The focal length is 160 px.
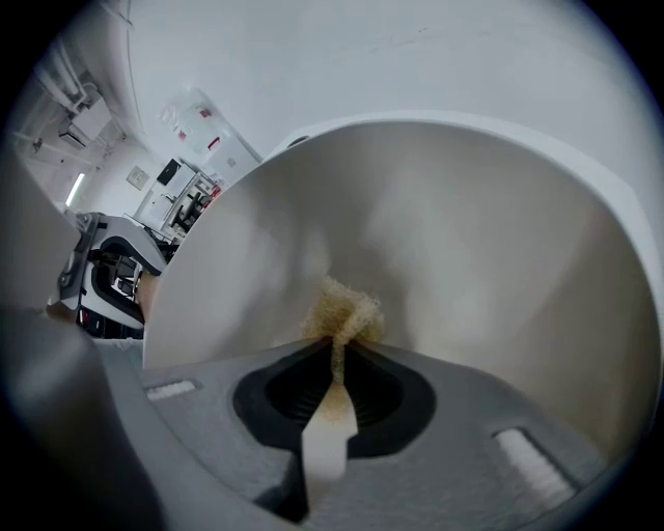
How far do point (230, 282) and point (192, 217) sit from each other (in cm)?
127.1

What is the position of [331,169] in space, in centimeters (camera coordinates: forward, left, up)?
(9.6, 0.1, 6.0)

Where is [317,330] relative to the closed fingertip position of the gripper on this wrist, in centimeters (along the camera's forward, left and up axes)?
(0.8, 0.5, -0.1)

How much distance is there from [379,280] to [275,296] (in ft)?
0.33

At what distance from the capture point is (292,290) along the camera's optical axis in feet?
0.48

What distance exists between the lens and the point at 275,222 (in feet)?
0.42

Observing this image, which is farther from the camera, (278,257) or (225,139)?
(225,139)

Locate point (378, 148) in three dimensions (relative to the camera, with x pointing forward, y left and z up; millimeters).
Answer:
(78, -26, 65)

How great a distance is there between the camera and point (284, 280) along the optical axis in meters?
0.15

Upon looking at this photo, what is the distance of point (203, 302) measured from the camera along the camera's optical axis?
0.12 meters

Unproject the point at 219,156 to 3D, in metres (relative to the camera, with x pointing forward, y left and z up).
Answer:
(0.814, 0.772, 0.711)

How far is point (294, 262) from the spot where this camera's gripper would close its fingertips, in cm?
6.8

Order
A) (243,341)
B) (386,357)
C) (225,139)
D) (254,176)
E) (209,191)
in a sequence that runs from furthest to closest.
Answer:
1. (209,191)
2. (225,139)
3. (243,341)
4. (254,176)
5. (386,357)

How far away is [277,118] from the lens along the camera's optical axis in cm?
62.5

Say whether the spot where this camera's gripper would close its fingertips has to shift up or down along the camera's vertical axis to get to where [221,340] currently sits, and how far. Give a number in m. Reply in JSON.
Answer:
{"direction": "down", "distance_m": 0.029}

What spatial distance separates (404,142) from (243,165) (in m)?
1.29

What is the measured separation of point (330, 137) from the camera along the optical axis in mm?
80

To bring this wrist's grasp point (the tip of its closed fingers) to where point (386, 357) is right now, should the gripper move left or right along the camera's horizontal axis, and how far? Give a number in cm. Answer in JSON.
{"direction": "right", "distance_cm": 3.7}

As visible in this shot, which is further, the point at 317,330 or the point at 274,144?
the point at 274,144

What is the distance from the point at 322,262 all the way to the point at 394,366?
0.10 metres

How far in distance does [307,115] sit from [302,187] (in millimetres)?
763

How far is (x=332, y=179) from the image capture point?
0.10 meters

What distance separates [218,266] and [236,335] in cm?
7.2

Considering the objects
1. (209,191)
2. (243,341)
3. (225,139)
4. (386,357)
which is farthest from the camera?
(209,191)

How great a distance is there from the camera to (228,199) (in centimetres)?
10.8

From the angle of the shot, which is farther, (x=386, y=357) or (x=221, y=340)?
(x=221, y=340)

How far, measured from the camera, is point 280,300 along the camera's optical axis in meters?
0.15
